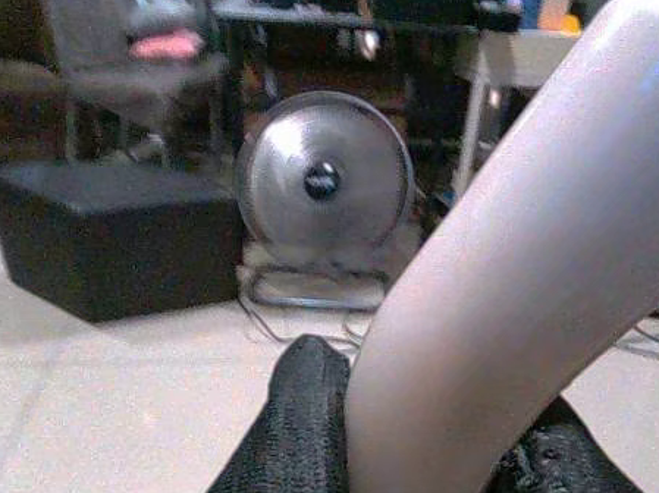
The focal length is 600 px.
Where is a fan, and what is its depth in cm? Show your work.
Pixel: (325, 178)
Opposite edges: (238, 200), (411, 200)
Size in the image = 411 − 238 = 173 px
Actual size ≈ 40.5 cm
Distance from the camera = focal length × actual size / size in the image = 600 × 40.5 / 173 = 140.5 cm
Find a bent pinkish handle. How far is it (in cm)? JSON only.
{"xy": [586, 229], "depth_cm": 5.9}
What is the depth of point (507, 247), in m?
0.061
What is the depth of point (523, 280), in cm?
6.1
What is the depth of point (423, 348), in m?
0.065
